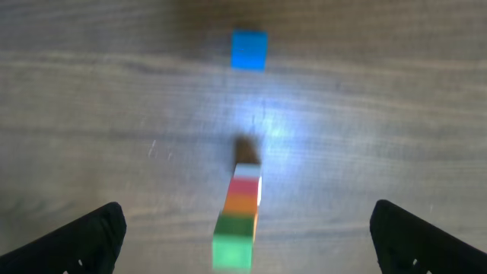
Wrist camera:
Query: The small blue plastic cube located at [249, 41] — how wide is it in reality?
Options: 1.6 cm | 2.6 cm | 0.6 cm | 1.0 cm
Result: 2.6 cm
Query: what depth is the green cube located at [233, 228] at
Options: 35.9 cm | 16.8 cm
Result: 16.8 cm
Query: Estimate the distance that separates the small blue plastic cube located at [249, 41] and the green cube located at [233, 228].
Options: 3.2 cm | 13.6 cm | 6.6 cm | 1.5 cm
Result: 13.6 cm
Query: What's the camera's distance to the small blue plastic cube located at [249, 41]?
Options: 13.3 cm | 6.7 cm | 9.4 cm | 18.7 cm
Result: 18.7 cm
